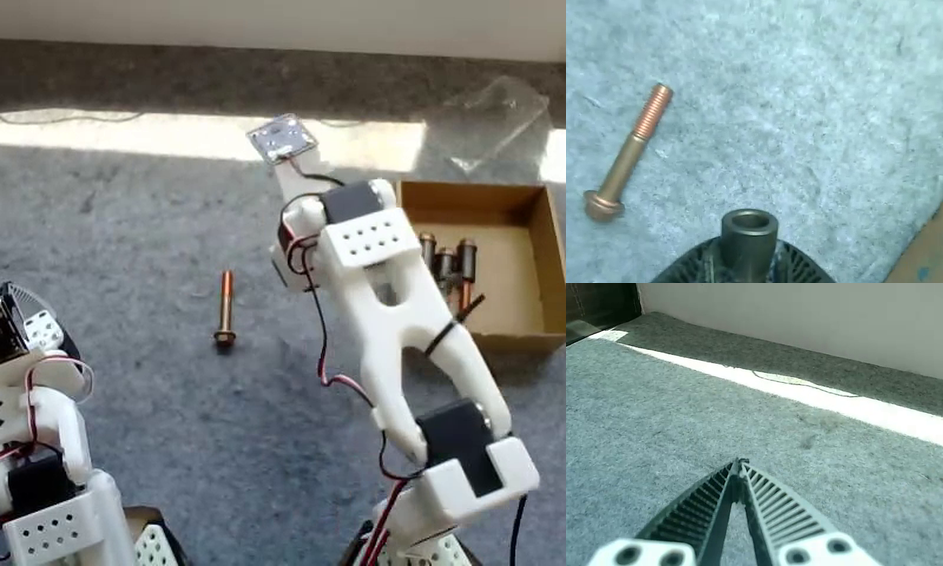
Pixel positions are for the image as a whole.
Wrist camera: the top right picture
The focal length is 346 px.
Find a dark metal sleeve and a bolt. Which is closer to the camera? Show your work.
Dark metal sleeve: at (748, 268), depth ≈ 11.3 cm
Bolt: at (628, 153), depth ≈ 17.2 cm
Comparison: 11.3 < 17.2
Closer to the camera: dark metal sleeve
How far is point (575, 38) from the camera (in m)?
0.168
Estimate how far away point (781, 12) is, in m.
0.168
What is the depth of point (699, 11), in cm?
16.6
